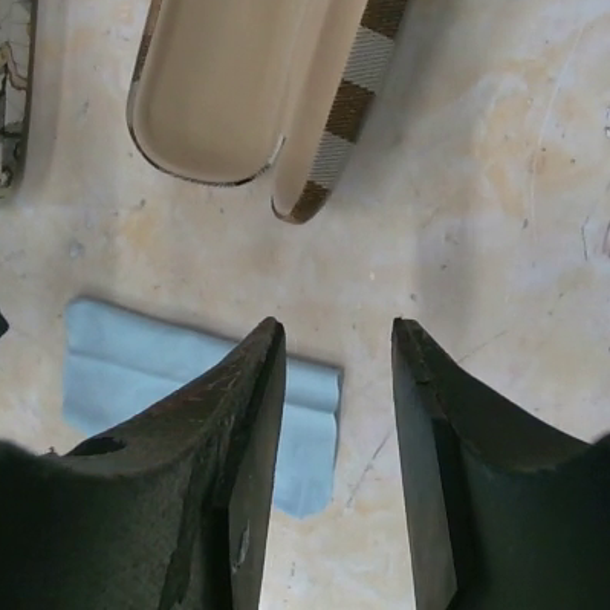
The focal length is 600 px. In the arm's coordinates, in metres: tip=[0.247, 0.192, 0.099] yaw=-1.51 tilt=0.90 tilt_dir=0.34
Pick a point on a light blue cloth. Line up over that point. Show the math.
Light blue cloth: pixel (127, 358)
Where the gripper would land: (419, 296)
Error right in the picture: about -0.137 m
Error up in the picture: about -0.035 m
Picture right, in the arm's axes = (cos(yaw), sin(yaw)) = (cos(-1.51), sin(-1.51)) = (0.061, -0.998)
Picture up, in the arm's axes = (-sin(yaw), cos(yaw)) = (0.998, 0.061)
Move = error right * picture right + error up * picture up = -0.137 * (0.061, -0.998) + (-0.035) * (0.998, 0.061) = (-0.043, 0.135) m
Target = tip + move = (0.247, 0.192) + (-0.043, 0.135) = (0.204, 0.327) m
Distance to move = sqrt((-0.043)^2 + 0.135^2) = 0.142 m
Lined up to begin with (within 0.02 m)? 0.142 >= 0.02, so no
